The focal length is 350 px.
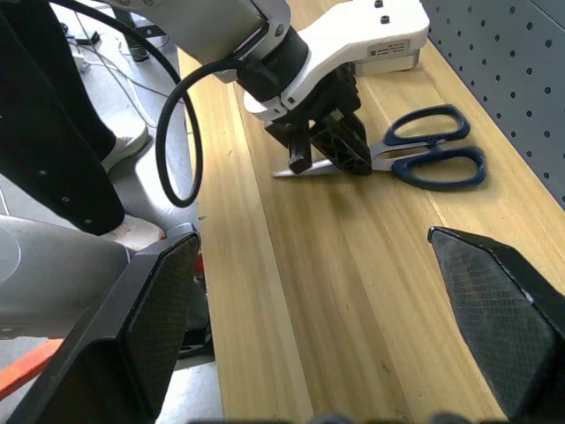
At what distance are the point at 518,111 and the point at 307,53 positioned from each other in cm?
19.4

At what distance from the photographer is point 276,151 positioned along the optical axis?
325 millimetres

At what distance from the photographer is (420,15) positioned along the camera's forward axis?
0.647ft

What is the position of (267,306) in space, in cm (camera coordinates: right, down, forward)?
(-0.8, 6.7, 24.7)

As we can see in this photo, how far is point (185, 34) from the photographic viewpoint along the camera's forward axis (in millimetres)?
185

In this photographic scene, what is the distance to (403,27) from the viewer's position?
197 mm

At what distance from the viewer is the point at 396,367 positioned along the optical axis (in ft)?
0.718

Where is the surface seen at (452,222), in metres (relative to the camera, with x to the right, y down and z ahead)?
(0.135, 0.008, 0.267)

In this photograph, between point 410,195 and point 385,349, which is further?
point 410,195

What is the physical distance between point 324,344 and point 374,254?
76mm

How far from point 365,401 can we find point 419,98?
277 mm

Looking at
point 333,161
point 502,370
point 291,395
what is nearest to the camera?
point 502,370

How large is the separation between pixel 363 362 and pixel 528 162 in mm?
214

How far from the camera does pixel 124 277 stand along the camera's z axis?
0.240 ft

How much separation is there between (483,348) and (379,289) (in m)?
0.171

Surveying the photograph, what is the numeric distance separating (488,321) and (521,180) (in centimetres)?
26.0

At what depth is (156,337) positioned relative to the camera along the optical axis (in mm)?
72

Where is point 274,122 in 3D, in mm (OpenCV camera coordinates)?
(-3, -62, 242)

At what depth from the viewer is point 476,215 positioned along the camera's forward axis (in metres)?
0.268

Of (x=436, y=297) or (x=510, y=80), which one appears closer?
(x=436, y=297)

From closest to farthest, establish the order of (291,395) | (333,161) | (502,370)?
(502,370) → (291,395) → (333,161)

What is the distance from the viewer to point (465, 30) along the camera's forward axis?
1.075ft
